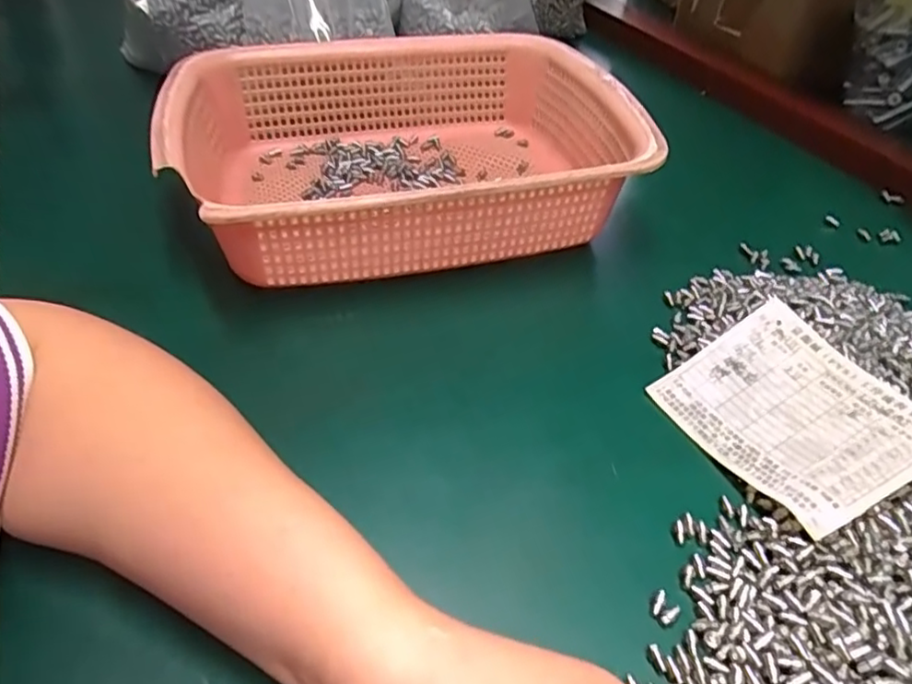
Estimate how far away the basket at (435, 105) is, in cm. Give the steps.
Opposite edges: (152, 173), (663, 134)
Actual size: about 35.3 cm
Size in pixels = sqrt((663 - 152)^2 + (173 - 134)^2) = 512 px
Focal length: about 630 px
Distance = focal length * actual size / size in pixels = 630 * 35.3 / 512 = 43.4 cm
